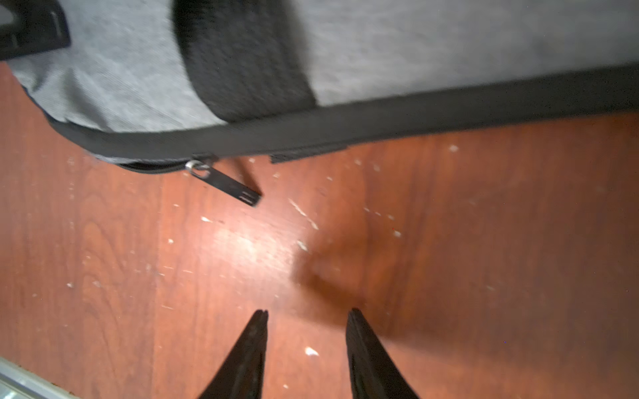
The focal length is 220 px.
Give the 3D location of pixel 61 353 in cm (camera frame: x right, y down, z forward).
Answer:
(-18.7, 10.9, 16.6)

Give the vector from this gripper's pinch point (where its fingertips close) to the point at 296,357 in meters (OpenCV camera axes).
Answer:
(-0.009, 0.030, 0.026)

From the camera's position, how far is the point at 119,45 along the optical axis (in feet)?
0.293

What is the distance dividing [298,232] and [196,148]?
0.057 metres

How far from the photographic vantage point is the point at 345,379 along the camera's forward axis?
11.6 centimetres

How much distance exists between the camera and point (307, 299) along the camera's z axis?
0.377 ft

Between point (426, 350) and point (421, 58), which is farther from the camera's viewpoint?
point (426, 350)

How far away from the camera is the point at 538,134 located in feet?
0.280

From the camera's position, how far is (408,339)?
107mm

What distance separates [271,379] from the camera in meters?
0.127

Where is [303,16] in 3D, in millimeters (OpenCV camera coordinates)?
(-3, -53, 71)

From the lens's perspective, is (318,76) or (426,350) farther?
(426,350)

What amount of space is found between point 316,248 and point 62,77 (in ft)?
0.443

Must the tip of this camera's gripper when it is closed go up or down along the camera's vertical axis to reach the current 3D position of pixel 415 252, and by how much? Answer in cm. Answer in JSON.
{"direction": "up", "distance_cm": 2.7}

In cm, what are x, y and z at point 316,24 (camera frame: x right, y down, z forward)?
(0.1, -5.1, 7.1)

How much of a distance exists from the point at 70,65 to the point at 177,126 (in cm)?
5.7

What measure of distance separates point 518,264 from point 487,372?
0.049 meters

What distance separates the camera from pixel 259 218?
0.115 metres

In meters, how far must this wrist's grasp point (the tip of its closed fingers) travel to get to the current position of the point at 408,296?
0.046

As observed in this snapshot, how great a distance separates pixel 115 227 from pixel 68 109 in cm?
6.8

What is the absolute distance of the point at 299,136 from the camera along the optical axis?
8.3cm

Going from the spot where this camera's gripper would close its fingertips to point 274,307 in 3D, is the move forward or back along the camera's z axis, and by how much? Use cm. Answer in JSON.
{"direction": "forward", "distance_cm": 2.5}

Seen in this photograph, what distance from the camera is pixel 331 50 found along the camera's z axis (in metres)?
0.072

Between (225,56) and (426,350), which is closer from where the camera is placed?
(225,56)

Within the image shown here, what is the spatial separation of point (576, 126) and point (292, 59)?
4.19 inches
